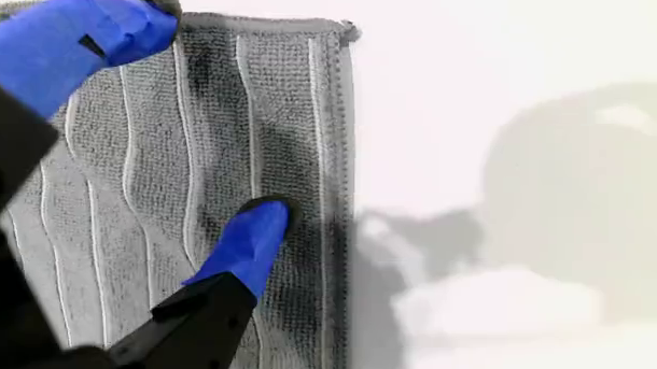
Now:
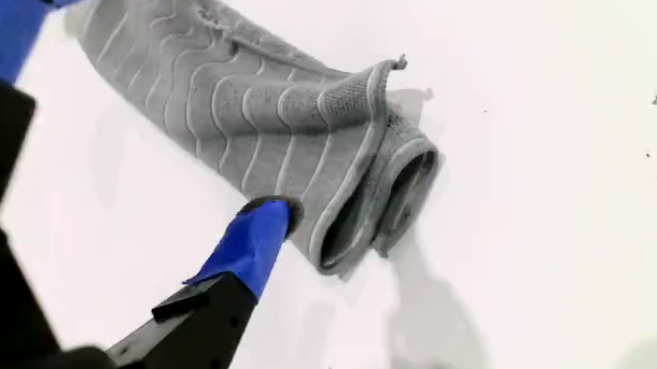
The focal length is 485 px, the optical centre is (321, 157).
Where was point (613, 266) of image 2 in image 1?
out of view
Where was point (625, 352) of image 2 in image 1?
out of view
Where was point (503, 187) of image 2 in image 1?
out of view
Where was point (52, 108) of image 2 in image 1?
out of view
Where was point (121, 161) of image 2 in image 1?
out of view
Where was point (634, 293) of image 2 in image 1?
out of view
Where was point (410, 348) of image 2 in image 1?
out of view
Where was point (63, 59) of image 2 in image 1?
out of view
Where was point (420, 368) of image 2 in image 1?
out of view
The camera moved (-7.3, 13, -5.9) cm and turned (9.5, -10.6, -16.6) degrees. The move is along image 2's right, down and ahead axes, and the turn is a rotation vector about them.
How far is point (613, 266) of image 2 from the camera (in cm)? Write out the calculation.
Match in image 1: out of view, so can't triangulate
Depth by eye ≈ 19.0 cm
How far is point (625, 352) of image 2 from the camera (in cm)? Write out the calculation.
Match in image 1: out of view, so can't triangulate
Depth by eye ≈ 18.5 cm
